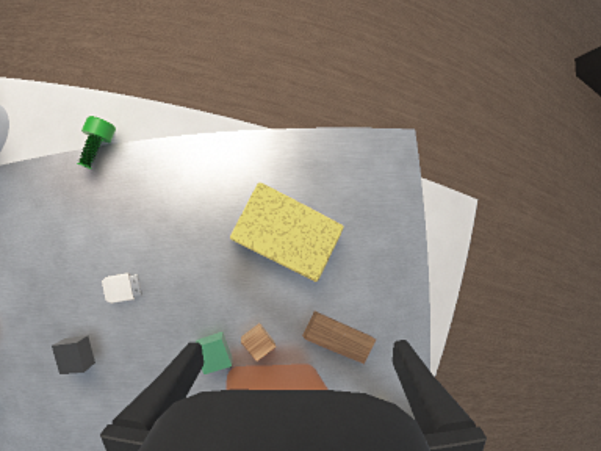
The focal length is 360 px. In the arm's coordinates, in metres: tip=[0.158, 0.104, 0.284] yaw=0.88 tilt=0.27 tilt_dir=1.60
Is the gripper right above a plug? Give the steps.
Plug: at (121, 287)
Where the gripper would land: (258, 282)
Error right in the picture ≈ -0.155 m
Error up in the picture ≈ -0.001 m
Picture right, in the arm's axes = (cos(yaw), sin(yaw)) = (cos(0.88), sin(0.88)) = (0.637, 0.771)
Picture up, in the arm's axes = (-sin(yaw), cos(yaw)) = (-0.771, 0.637)
Move = error right × picture right + error up × picture up = -0.155 × (0.637, 0.771) + (-0.001) × (-0.771, 0.637) = (-0.098, -0.120) m
New position = tip + move = (0.158, 0.104) + (-0.098, -0.120) = (0.060, -0.016) m
Length of the move = √((-0.098)² + (-0.120)²) = 0.155 m
Lined up (within 0.02 m)? 0.155 ≥ 0.02, so no
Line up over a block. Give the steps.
Block: at (215, 353)
Where the gripper would land: (258, 282)
Error right in the picture ≈ -0.050 m
Error up in the picture ≈ -0.070 m
Picture right, in the arm's axes = (cos(yaw), sin(yaw)) = (cos(0.88), sin(0.88)) = (0.637, 0.771)
Picture up, in the arm's axes = (-sin(yaw), cos(yaw)) = (-0.771, 0.637)
Move = error right × picture right + error up × picture up = -0.050 × (0.637, 0.771) + (-0.070) × (-0.771, 0.637) = (0.022, -0.083) m
New position = tip + move = (0.158, 0.104) + (0.022, -0.083) = (0.180, 0.021) m
Length of the move = √(0.022² + (-0.083)²) = 0.086 m
Already lined up (within 0.02 m)? 0.086 ≥ 0.02, so no
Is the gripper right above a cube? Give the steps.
Cube: at (257, 342)
Where the gripper would land: (258, 282)
Error right in the picture ≈ -0.005 m
Error up in the picture ≈ -0.061 m
Picture right, in the arm's axes = (cos(yaw), sin(yaw)) = (cos(0.88), sin(0.88)) = (0.637, 0.771)
Picture up, in the arm's axes = (-sin(yaw), cos(yaw)) = (-0.771, 0.637)
Move = error right × picture right + error up × picture up = -0.005 × (0.637, 0.771) + (-0.061) × (-0.771, 0.637) = (0.044, -0.043) m
New position = tip + move = (0.158, 0.104) + (0.044, -0.043) = (0.202, 0.061) m
Length of the move = √(0.044² + (-0.043)²) = 0.062 m
Lined up (within 0.02 m)? 0.062 ≥ 0.02, so no
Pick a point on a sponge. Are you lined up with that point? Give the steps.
Sponge: at (287, 232)
Where the gripper would land: (258, 282)
Error right in the picture ≈ 0.029 m
Error up in the picture ≈ 0.053 m
Picture right, in the arm's axes = (cos(yaw), sin(yaw)) = (cos(0.88), sin(0.88)) = (0.637, 0.771)
Picture up, in the arm's axes = (-sin(yaw), cos(yaw)) = (-0.771, 0.637)
Move = error right × picture right + error up × picture up = 0.029 × (0.637, 0.771) + 0.053 × (-0.771, 0.637) = (-0.022, 0.056) m
New position = tip + move = (0.158, 0.104) + (-0.022, 0.056) = (0.136, 0.160) m
Length of the move = √((-0.022)² + 0.056²) = 0.060 m
Lined up (within 0.02 m)? 0.060 ≥ 0.02, so no
